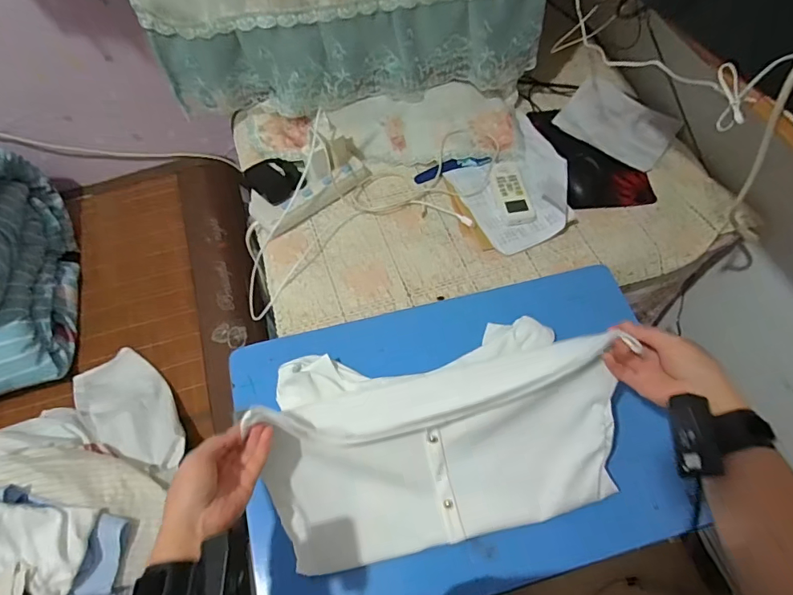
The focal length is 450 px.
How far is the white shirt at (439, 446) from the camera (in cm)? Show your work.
Opposite edges: (239, 425), (622, 332)
True size across the line of sight: about 46.1 cm
Size in the image = sqrt((622 - 239)^2 + (425 - 332)^2) = 394 px
Depth = focal length * true size / size in the image = 450 * 46.1 / 394 = 52.7 cm
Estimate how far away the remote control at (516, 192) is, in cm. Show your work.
Opposite edges: (501, 161), (522, 222)
True size across the line of sight: about 11.4 cm
Size in the image = sqrt((522 - 501)^2 + (222 - 161)^2) = 65 px
Depth = focal length * true size / size in the image = 450 * 11.4 / 65 = 78.9 cm
